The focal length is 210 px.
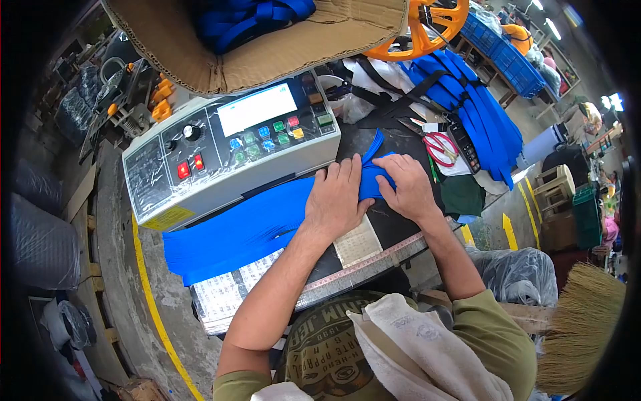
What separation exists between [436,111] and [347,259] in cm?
45.2

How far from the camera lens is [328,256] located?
38.8 cm

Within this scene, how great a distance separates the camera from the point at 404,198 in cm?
36.0

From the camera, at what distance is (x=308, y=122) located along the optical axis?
0.977 feet

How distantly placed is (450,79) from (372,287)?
62.5 cm

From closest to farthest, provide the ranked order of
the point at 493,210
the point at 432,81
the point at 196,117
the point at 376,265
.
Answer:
the point at 196,117, the point at 376,265, the point at 432,81, the point at 493,210

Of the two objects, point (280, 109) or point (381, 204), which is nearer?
point (280, 109)

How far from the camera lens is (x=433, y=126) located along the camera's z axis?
456mm

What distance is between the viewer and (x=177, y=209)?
0.29m

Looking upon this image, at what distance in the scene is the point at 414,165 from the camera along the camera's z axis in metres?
0.37

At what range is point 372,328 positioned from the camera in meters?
0.24

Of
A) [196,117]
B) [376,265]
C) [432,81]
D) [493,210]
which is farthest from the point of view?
[493,210]

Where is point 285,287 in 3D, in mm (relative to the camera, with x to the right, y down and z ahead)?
(-61, 122, 301)

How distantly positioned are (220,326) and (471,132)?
0.75 meters

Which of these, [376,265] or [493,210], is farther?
[493,210]

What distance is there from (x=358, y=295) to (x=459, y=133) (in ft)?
1.59

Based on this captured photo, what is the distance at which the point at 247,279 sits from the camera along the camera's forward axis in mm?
365

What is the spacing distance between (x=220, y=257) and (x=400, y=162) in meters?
0.39

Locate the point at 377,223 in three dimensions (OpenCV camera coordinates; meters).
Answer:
(0.111, 0.029, 0.409)

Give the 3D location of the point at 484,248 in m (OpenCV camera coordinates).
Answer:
(1.109, 0.267, 1.067)

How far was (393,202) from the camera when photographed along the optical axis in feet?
1.24

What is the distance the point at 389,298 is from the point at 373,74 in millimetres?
565

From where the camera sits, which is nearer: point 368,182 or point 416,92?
point 368,182
